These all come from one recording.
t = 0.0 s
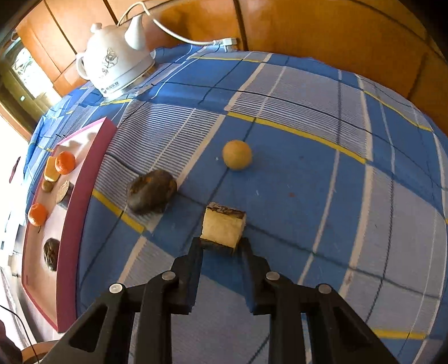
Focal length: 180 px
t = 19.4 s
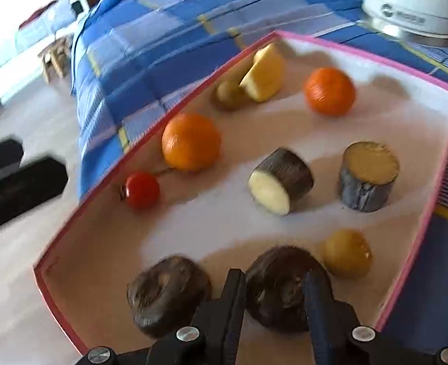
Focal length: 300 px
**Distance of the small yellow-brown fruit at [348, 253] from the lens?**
134 millimeters

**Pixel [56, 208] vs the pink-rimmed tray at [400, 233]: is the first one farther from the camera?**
Yes

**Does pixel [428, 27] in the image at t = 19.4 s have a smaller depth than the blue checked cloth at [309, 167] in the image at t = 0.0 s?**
No

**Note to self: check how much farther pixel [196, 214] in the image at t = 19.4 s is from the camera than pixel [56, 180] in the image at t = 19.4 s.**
84 millimeters

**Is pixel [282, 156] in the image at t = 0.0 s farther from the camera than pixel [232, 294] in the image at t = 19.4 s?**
Yes

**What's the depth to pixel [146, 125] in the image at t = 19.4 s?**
263 millimeters

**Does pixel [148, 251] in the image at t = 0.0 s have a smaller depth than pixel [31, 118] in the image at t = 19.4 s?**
Yes

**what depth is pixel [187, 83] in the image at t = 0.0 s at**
242 millimeters

